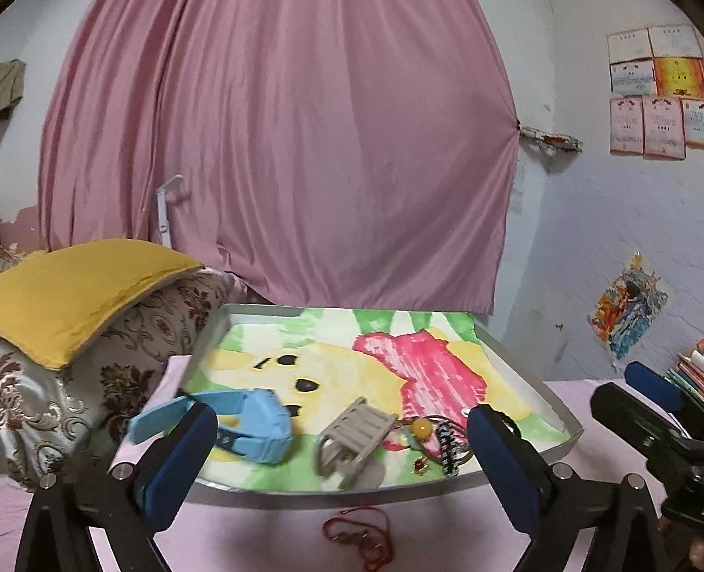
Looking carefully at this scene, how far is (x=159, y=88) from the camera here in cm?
92.8

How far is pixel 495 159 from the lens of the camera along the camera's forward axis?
1.214 m

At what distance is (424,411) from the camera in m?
0.262

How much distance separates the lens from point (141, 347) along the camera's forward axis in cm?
47.3

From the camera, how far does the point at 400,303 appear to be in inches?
54.70

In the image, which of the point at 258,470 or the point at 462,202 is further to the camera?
the point at 462,202

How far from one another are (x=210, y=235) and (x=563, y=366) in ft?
5.399

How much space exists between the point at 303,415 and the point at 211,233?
1199 millimetres

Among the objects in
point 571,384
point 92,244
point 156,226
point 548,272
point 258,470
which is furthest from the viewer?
point 548,272

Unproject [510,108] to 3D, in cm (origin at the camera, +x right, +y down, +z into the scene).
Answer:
(74.2, -85.4, 112.6)

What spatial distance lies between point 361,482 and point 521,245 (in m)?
1.526

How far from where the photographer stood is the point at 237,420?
19.7 centimetres

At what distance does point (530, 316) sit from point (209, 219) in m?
1.579

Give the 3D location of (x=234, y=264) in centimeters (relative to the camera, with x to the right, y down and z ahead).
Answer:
(-50.7, -10.0, 126.6)

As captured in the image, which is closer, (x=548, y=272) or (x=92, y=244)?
(x=92, y=244)

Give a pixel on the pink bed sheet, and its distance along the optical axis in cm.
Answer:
[273,561], 11.4 cm

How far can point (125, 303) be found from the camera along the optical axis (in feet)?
1.384

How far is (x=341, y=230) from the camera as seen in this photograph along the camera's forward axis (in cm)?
126.1
